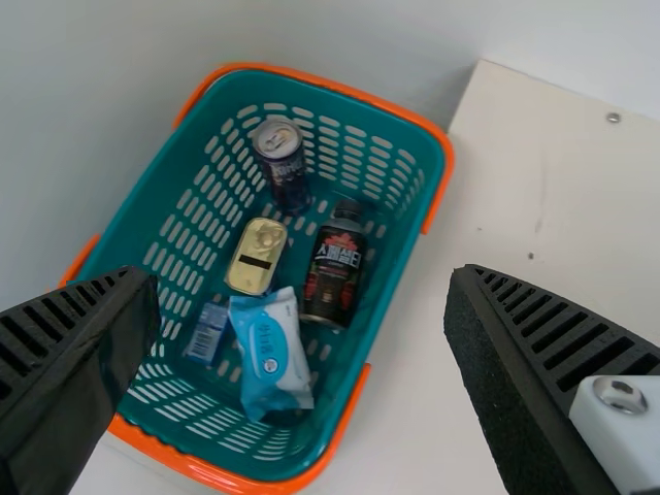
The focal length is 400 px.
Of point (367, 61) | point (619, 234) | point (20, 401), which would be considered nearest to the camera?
point (20, 401)

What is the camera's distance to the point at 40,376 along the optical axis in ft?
0.24

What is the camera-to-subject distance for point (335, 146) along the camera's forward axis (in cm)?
50.8

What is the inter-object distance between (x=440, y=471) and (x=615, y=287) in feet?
0.82

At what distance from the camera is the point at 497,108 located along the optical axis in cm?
47.0

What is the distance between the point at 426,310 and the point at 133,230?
0.954ft

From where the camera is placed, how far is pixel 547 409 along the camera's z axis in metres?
0.07

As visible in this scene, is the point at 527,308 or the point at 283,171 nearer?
the point at 527,308

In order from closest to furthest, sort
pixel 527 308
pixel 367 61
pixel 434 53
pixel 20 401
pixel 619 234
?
pixel 20 401 → pixel 527 308 → pixel 619 234 → pixel 434 53 → pixel 367 61

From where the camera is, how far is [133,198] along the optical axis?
0.36m

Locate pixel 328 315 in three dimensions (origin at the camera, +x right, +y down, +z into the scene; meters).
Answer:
(-0.002, 0.085, 0.465)

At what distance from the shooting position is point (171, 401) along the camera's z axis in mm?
402

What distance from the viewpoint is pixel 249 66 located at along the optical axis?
1.414 ft

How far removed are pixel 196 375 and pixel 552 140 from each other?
1.668 ft

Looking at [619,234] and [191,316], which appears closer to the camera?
[619,234]

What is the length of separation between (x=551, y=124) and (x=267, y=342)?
16.30 inches

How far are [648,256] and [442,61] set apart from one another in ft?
1.07

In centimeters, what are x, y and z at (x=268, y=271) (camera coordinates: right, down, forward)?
(-7.7, 3.8, 50.4)

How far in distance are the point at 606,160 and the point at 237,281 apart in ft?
1.48

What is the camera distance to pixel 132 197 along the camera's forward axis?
0.36 m

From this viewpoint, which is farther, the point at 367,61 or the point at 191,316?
the point at 367,61

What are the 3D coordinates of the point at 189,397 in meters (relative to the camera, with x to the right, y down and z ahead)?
(-0.154, 0.170, 0.436)

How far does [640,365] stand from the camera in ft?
0.24
